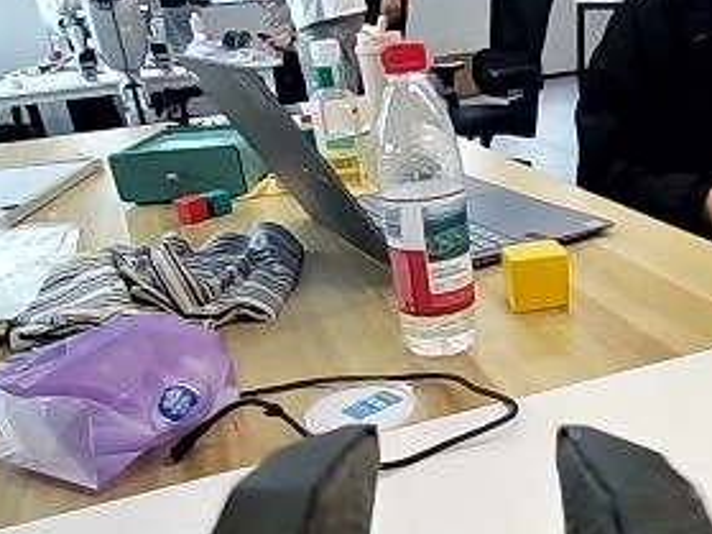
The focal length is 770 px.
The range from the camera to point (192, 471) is 49 centimeters.
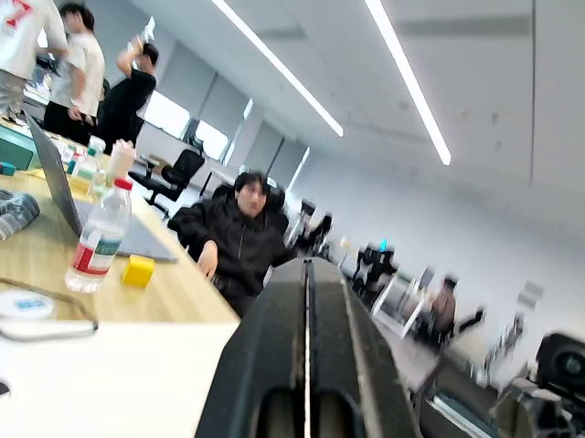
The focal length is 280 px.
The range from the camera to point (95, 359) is 39 centimeters.
